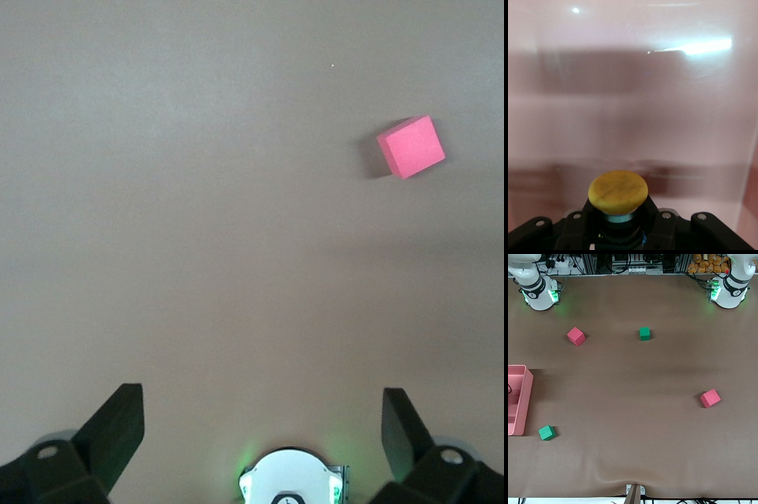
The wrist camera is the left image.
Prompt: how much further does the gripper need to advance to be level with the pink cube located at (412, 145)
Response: Around 36.5 centimeters to go.

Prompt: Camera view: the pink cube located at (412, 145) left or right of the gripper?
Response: Right, as far as I can tell.

